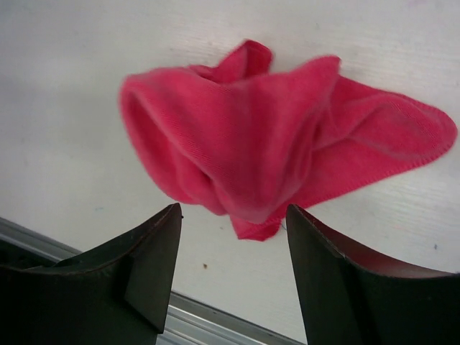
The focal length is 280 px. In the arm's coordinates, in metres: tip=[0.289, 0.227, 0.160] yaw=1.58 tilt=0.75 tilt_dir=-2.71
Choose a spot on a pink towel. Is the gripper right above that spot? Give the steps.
Pink towel: at (241, 140)
Where the gripper would land: (267, 183)
Error right in the picture ≈ -0.017 m
Error up in the picture ≈ 0.032 m
Picture right, in the arm's axes = (cos(yaw), sin(yaw)) = (cos(1.58), sin(1.58)) = (-0.009, 1.000)
Picture up, in the arm's axes = (-sin(yaw), cos(yaw)) = (-1.000, -0.009)
Move = error right * picture right + error up * picture up = -0.017 * (-0.009, 1.000) + 0.032 * (-1.000, -0.009) = (-0.032, -0.017) m
New position = tip + move = (0.289, 0.227) + (-0.032, -0.017) = (0.257, 0.210) m
Length of the move = sqrt((-0.032)^2 + (-0.017)^2) = 0.036 m
Lined up (within 0.02 m)? 0.036 >= 0.02, so no
